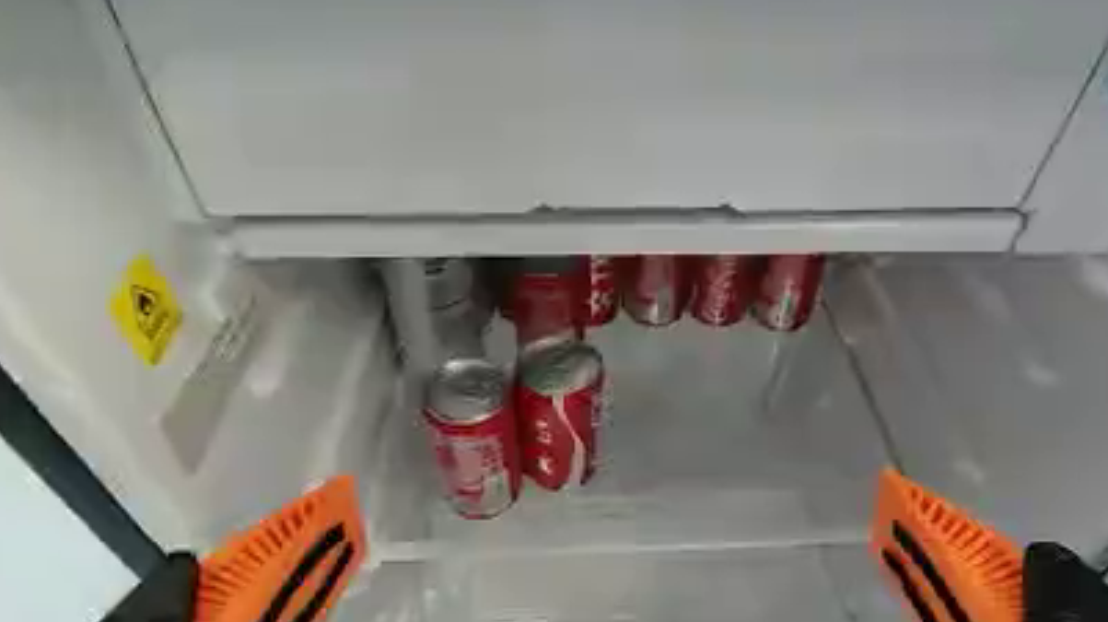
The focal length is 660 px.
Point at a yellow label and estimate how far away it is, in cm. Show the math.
Location: (145, 305)
Edges: (122, 273), (169, 345)
Span in the image = √((169 - 122)² + (345 - 273)²) = 86 px
Actual span ≈ 3.1 cm
Depth = focal length · actual span / span in the image = 660 · 3.1 / 86 = 23.8 cm
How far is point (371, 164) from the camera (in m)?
0.238
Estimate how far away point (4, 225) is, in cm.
17.8
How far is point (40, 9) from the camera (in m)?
0.181
